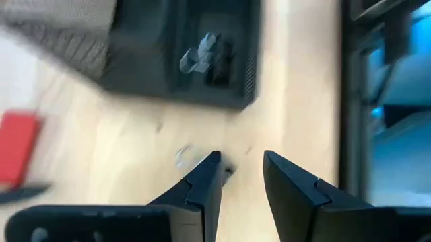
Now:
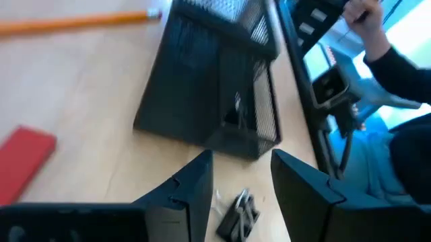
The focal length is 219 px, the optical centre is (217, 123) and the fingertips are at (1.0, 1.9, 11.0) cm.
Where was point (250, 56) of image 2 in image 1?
out of view
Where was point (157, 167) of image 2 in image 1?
[134, 130]
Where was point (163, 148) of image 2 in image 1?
[137, 109]
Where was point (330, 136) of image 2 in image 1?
[370, 58]
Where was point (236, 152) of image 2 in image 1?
[217, 104]
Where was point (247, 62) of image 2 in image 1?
out of view
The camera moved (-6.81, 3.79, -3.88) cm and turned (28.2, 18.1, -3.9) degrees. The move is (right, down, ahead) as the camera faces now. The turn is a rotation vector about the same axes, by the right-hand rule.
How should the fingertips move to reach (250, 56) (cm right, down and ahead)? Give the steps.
Same point in image 1: out of view, so can't triangulate
Depth ≈ 22.8 cm
Right of the camera = (x − centre x) × depth / focal length = (250 − 217) × 22.8 / 219 = 3.4 cm
Down from the camera = (y − centre y) × depth / focal length = (56 − 123) × 22.8 / 219 = -7.0 cm
From the fingertips = (right, down, depth) − fingertips = (3.4, -7.0, 22.8) − (1.0, 1.9, 11.0) = (2.4, -8.9, 11.8) cm
Between the fingers? no
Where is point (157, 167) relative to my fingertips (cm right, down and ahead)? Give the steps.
Same point in image 1: (134, 130)
Lens distortion: small
With the camera's turn undone = (134, 130) rotated by (-28.2, -18.1, 3.9) degrees = (10, 255)
Parallax in x = 10 − 157 = -147 px
Pixels from centre = 10 − 217 = -207 px
Depth = (focal length × move right − pixels from centre × move ahead) / parallax = (219 × (-6.81) − (-207) × (-3.88)) / (-147) = (-1491.39 − 803.16) / (-147) = -2294.55 / (-147) = 15.6 cm
Right of the camera = (x − centre x) × depth / focal length = (157 − 217) × 15.6 / 219 = -4.3 cm
Down from the camera = (y − centre y) × depth / focal length = (167 − 123) × 15.6 / 219 = 3.1 cm
From the fingertips = (right, down, depth) − fingertips = (-4.3, 3.1, 15.6) − (1.0, 1.9, 11.0) = (-5.3, 1.2, 4.6) cm
Between the fingers? no
